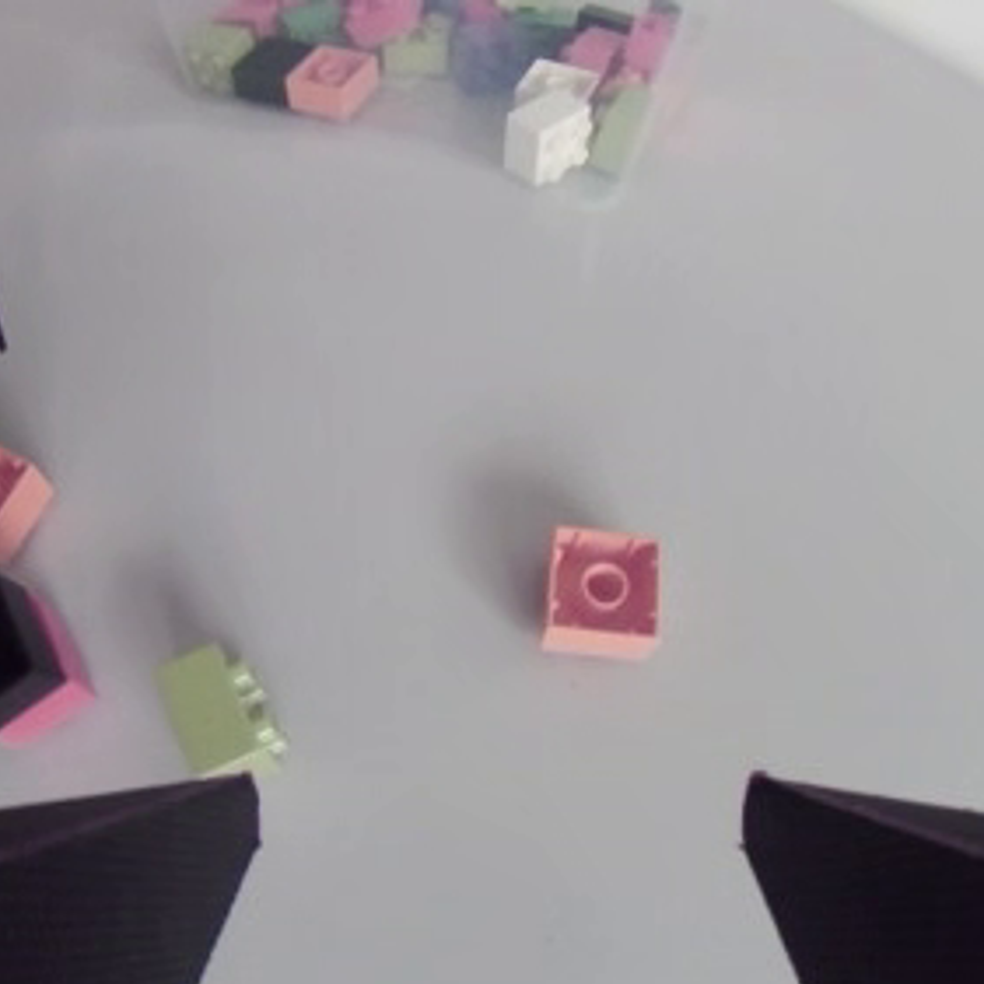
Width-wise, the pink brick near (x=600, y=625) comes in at 3.1 centimeters.
